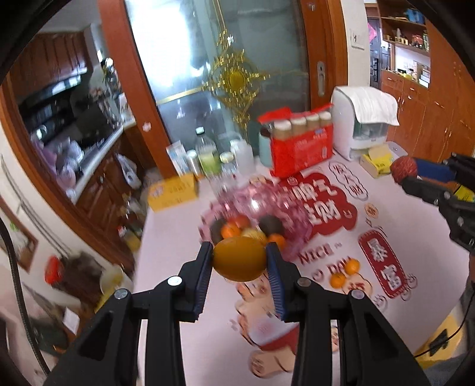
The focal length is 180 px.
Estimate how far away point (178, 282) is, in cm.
7.4
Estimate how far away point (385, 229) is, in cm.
40.7
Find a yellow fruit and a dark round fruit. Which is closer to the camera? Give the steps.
Yellow fruit: at (240, 259), depth ≈ 10.5 cm
Dark round fruit: at (271, 224), depth ≈ 44.3 cm
Comparison: 10.5 < 44.3
Closer: yellow fruit
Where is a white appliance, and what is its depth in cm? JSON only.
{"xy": [363, 113], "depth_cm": 45.2}
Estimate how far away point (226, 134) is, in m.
0.699
